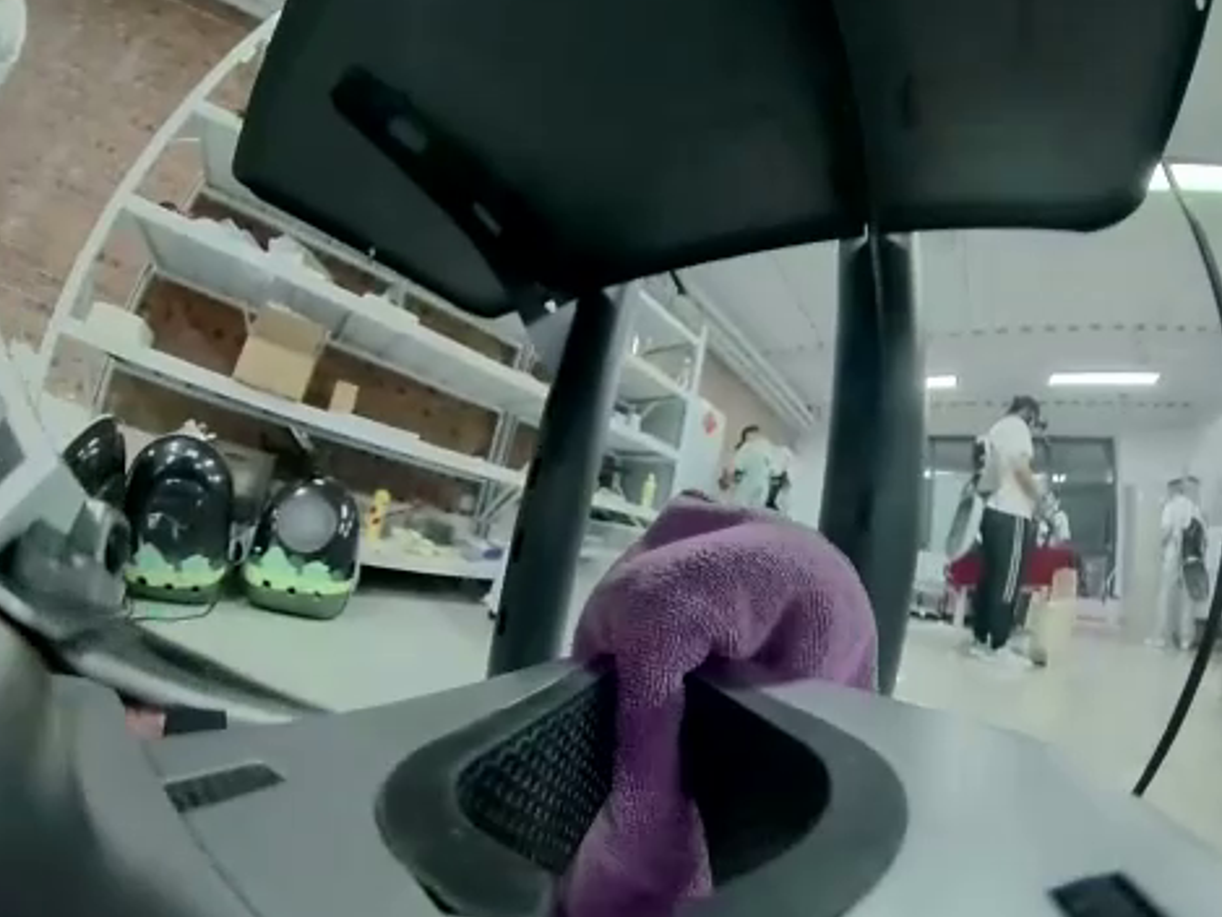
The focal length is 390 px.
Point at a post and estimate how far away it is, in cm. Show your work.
Pixel: (558, 488)
Edge pixels: (531, 474), (594, 488)
Apparent size = √((594 - 531)² + (488 - 474)²) = 65 px
True size ≈ 4.4 cm
Depth = focal length · true size / apparent size = 390 · 4.4 / 65 = 26.4 cm
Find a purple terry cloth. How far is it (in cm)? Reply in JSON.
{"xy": [728, 595], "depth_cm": 9.7}
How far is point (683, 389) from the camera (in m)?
2.682
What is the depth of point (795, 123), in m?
0.137
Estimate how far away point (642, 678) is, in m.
0.094
